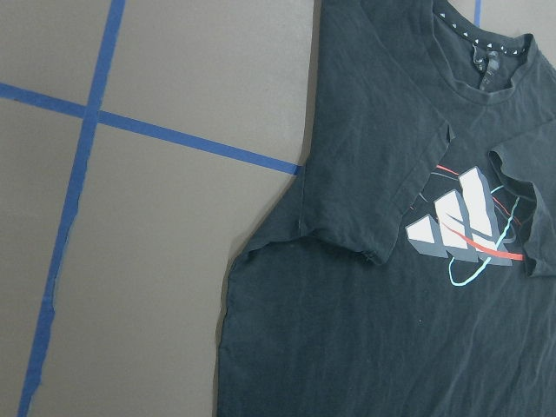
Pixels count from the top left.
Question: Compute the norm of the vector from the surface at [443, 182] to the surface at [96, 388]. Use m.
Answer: Roughly 0.394 m.

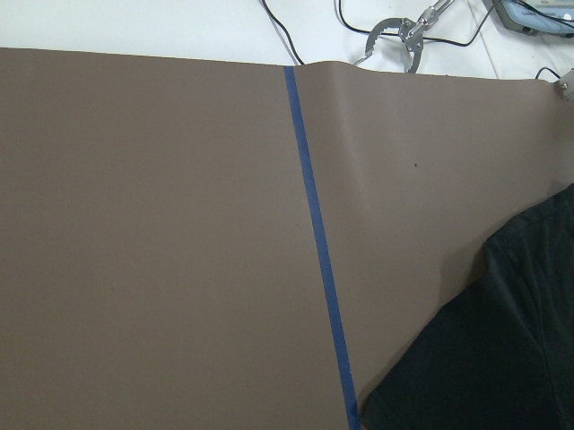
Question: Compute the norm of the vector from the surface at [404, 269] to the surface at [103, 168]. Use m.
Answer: Roughly 0.275 m.

